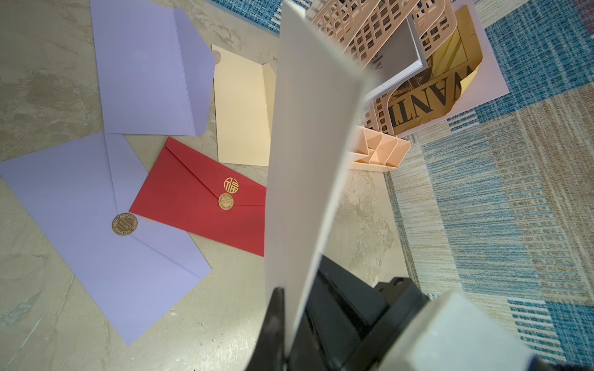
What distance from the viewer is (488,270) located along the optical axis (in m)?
0.525

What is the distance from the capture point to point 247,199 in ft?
1.161

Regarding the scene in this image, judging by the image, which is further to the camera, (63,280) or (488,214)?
(488,214)

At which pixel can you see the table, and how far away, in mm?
(48, 80), 239 mm

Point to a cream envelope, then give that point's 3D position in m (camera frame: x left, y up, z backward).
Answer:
[240,106], at (0.088, 0.131, -0.392)

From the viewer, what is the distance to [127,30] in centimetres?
30.3

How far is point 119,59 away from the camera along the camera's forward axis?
28.8 cm

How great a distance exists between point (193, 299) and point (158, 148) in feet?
0.650

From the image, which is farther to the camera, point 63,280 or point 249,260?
point 249,260

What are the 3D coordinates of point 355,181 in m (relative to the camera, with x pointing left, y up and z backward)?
(-0.182, -0.003, -0.558)

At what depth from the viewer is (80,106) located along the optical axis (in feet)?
0.824

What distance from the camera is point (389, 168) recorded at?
23.78 inches

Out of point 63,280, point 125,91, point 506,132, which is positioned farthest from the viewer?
point 506,132

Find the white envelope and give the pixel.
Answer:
[315,128]

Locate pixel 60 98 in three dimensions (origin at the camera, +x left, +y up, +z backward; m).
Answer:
(0.265, 0.089, -0.242)

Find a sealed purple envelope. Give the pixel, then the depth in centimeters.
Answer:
[80, 225], 22.6 centimeters

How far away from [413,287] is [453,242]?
60.7 centimetres

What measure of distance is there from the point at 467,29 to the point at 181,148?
62.6 cm

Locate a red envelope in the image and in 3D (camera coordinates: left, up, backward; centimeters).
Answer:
(199, 198), at (13.0, -2.6, -30.7)

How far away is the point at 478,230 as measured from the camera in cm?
53.7

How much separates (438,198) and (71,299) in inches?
30.40

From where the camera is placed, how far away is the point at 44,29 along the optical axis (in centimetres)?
24.8
